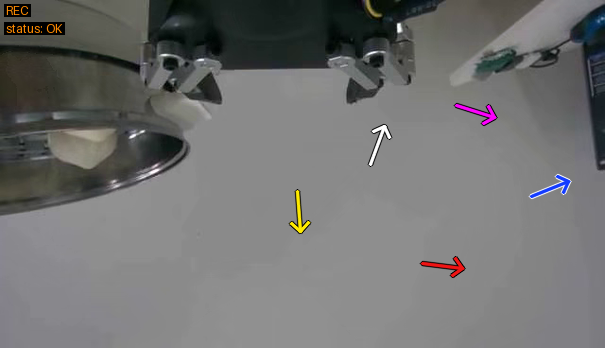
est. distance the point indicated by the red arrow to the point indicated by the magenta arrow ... 0.341 m
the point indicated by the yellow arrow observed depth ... 0.653 m
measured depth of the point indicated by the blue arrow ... 0.682 m
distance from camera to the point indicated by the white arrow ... 0.686 m
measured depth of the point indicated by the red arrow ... 0.656 m
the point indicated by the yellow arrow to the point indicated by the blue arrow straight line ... 0.606 m
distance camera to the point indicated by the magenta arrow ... 0.695 m
